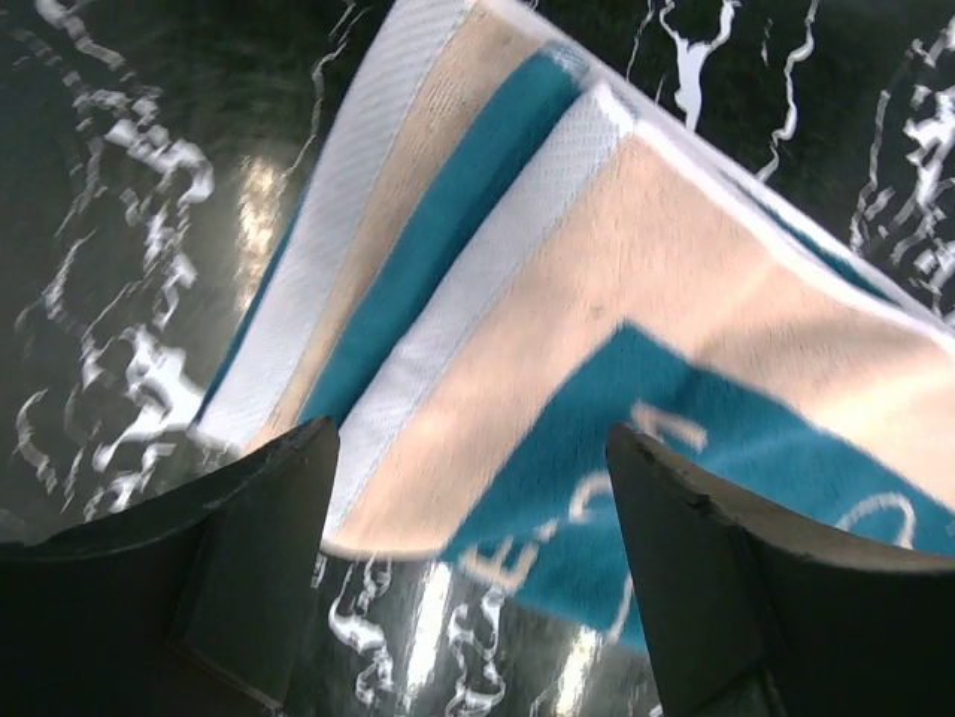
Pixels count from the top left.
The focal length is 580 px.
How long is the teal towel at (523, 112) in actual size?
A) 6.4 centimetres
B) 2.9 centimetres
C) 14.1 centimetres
C
